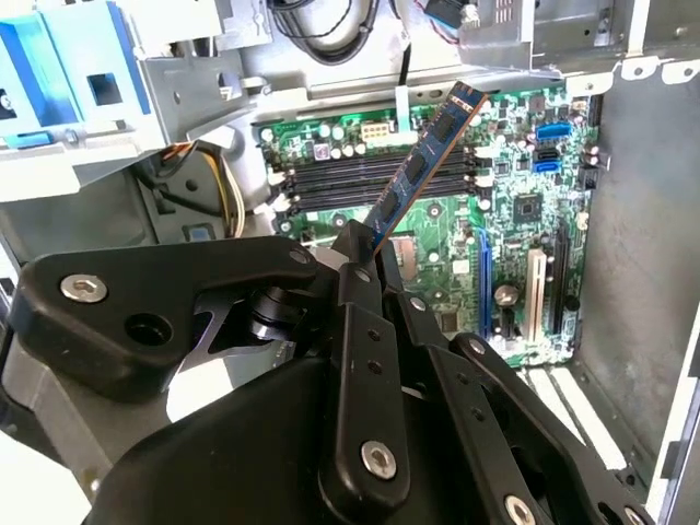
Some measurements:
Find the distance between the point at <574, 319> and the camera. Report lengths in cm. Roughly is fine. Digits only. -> 38
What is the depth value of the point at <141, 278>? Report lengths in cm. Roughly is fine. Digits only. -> 8
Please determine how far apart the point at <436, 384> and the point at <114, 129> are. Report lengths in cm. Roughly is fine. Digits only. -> 16
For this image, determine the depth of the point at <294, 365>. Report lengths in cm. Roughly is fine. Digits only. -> 8
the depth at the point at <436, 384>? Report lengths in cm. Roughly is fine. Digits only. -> 9
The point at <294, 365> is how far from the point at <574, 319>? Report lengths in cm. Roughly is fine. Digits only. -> 36
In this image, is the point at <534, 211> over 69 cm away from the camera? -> no
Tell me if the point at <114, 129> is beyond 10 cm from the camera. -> yes
